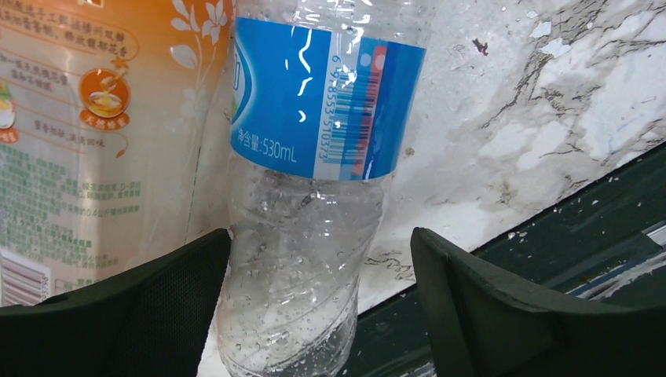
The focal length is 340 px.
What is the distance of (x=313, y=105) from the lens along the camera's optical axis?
0.089 meters

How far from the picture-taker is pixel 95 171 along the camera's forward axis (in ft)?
0.312

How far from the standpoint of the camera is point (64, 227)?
0.101 m

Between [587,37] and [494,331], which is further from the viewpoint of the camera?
[587,37]

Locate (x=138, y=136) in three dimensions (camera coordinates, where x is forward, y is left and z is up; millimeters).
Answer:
(97, 57, 16)

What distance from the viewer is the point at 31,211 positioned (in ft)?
0.330

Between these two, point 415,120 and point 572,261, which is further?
point 572,261

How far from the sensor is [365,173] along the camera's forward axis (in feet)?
0.338

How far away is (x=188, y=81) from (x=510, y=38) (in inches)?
5.11

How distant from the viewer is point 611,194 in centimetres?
17.8

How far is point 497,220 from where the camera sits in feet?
0.591

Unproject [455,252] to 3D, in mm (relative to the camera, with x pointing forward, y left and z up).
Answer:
(110, -39, -19)

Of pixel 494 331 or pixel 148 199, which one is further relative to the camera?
pixel 148 199

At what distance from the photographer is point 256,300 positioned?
144mm

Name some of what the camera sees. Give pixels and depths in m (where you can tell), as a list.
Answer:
- dark frame rail (550, 236): 0.186 m
- clear blue-labelled bottle (314, 157)
- orange-labelled bottle (86, 118): 0.088 m

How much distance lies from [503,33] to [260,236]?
13.1cm

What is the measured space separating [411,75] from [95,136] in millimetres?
90

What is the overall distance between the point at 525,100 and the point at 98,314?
0.173m
